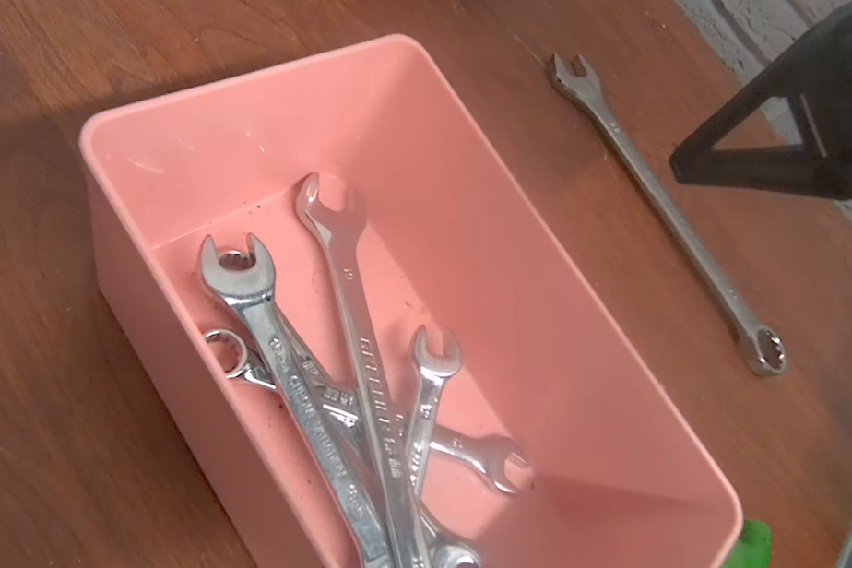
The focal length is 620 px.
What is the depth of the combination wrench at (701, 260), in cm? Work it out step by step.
Real size ≈ 25.7 cm
Endpoints: (565, 62), (779, 373)
Size in pixels = sqrt((779 - 565)^2 + (373 - 62)^2) = 378 px
Depth = focal length * real size / size in pixels = 620 * 25.7 / 378 = 42.2 cm
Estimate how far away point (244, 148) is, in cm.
25.9
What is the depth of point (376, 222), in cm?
32.6
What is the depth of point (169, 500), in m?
0.234
